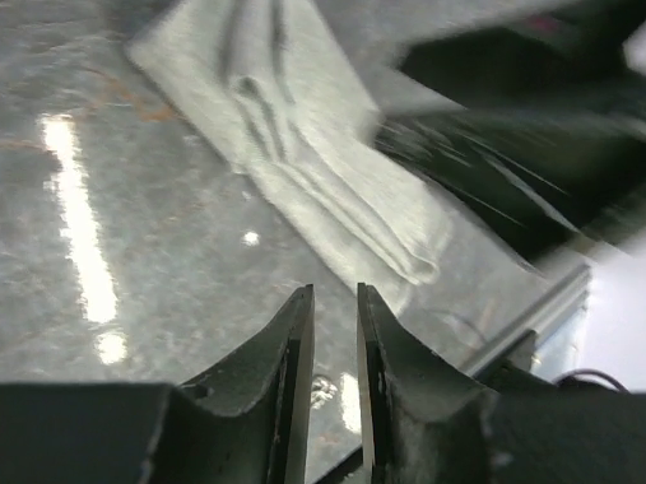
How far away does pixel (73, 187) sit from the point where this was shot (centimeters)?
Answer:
21.7 centimeters.
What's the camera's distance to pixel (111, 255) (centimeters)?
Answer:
23.6 centimeters.
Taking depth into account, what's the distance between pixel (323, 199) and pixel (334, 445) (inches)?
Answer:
8.6 inches.
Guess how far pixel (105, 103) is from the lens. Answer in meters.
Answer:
0.216 meters.
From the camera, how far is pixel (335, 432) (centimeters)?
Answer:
40.2 centimeters.
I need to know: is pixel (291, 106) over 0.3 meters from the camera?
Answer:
No.
